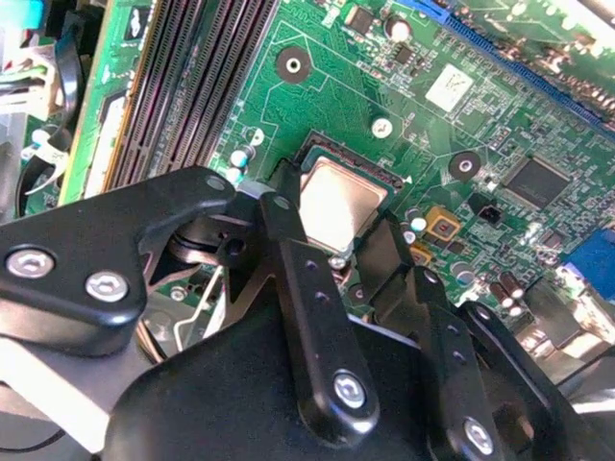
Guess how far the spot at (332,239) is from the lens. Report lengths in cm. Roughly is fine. Roughly 16 centimeters from the viewpoint.
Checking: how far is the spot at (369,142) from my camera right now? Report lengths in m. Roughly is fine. Looks like 0.14 meters.
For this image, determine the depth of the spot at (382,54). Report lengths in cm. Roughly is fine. I'd say 13 centimeters.
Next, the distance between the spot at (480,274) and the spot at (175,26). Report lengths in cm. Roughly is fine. approx 16 centimeters
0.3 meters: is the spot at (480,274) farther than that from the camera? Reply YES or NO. NO
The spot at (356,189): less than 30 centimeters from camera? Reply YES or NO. YES
